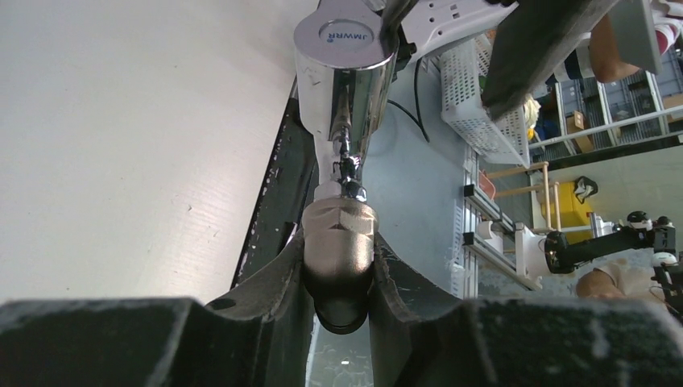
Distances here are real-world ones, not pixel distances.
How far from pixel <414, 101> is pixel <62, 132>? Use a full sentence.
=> Pixel <62, 132> and pixel <414, 101> sit about 24.0 inches from each other.
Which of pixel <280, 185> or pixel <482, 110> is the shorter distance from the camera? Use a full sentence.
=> Measured from the camera, the closer of pixel <280, 185> and pixel <482, 110> is pixel <280, 185>.
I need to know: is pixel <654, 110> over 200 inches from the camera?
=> no
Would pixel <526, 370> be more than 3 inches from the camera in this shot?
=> no
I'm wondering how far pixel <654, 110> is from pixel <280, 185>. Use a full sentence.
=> In the real scene, pixel <280, 185> and pixel <654, 110> are separated by 170.3 inches, point to point.
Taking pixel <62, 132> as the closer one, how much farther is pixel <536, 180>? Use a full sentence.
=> The additional distance from the camera to pixel <536, 180>, beyond pixel <62, 132>, is 143.0 inches.
